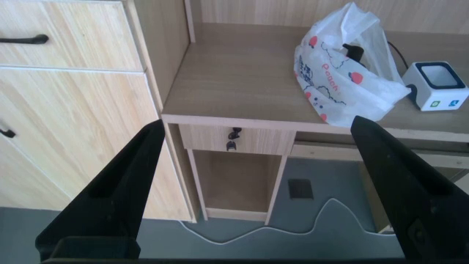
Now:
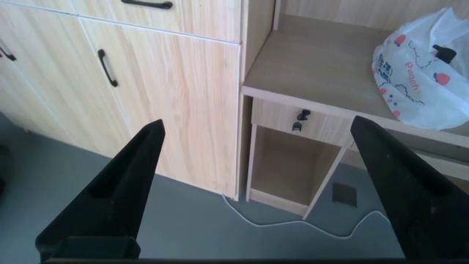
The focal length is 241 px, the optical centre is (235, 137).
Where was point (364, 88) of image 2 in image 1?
[290, 93]
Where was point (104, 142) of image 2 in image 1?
[25, 196]
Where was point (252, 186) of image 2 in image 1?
[207, 206]
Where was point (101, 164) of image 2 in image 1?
[30, 219]
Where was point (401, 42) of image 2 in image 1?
[315, 44]
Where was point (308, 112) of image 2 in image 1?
[239, 129]
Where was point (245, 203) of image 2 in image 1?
[205, 223]
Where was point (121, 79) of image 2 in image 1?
[17, 128]
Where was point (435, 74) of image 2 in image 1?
[350, 73]
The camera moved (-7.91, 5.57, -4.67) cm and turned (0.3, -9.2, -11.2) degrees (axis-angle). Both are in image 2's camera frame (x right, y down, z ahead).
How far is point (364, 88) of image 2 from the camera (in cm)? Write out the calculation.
Match in image 1: (290, 93)
Lens distortion: small
Without the rotation = (290, 93) rotated by (-0.3, 9.2, 11.2) degrees = (340, 108)
Shift in x = 340 − 364 = -24 px
Pixels from centre = 340 − 235 = 105 px
Depth = (focal length × move right − pixels from centre × move ahead) ÷ shift = (241 × (-7.91) − 105 × (-4.67)) ÷ (-24) = (-1906.31 − (-490.35)) ÷ (-24) = -1415.96 ÷ (-24) = 59.0 cm
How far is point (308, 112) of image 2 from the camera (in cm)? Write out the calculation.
Match in image 1: (239, 129)
Lens distortion: small
Without the rotation = (239, 129) rotated by (-0.3, 9.2, 11.2) degrees = (279, 135)
Shift in x = 279 − 308 = -29 px
Pixels from centre = 279 − 235 = 44 px
Depth = (focal length × move right − pixels from centre × move ahead) ÷ shift = (241 × (-7.91) − 44 × (-4.67)) ÷ (-29) = (-1906.31 − (-205.48)) ÷ (-29) = -1700.83 ÷ (-29) = 58.6 cm
